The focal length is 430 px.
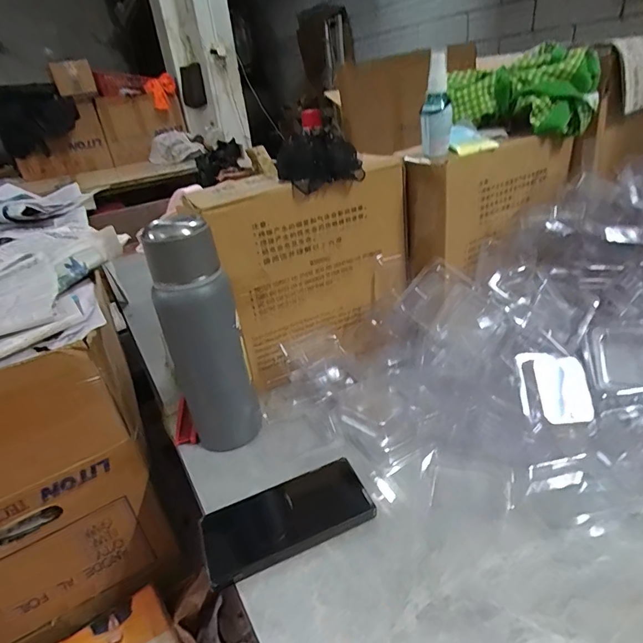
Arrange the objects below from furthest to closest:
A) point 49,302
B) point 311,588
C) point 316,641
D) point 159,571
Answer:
point 159,571
point 49,302
point 311,588
point 316,641

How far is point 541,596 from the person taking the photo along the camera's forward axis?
0.349 meters

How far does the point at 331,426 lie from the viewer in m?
0.537

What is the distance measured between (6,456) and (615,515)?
25.00 inches

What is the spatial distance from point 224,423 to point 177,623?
0.316 m

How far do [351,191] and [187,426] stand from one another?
36.7cm

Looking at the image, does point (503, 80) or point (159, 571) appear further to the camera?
point (159, 571)

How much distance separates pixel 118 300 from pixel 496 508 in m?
0.858

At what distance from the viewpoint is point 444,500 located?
438mm

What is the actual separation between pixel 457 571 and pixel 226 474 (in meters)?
0.257

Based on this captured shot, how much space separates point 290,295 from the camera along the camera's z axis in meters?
0.584

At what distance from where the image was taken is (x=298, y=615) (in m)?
0.356

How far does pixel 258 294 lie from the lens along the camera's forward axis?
0.562 metres

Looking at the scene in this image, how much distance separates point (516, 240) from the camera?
0.652 meters

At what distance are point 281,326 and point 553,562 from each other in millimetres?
394

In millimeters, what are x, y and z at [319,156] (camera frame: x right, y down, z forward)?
(-3, -197, 520)

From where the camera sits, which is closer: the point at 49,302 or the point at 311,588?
the point at 311,588

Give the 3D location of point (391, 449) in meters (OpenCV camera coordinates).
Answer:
(0.078, 0.143, 0.485)

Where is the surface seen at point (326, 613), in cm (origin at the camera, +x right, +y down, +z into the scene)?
(0.4, 23.9, 35.5)

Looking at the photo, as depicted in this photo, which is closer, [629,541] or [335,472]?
[629,541]

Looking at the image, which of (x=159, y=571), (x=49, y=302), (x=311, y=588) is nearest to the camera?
(x=311, y=588)

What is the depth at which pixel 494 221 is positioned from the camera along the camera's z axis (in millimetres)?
639

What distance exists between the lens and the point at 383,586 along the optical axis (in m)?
0.370
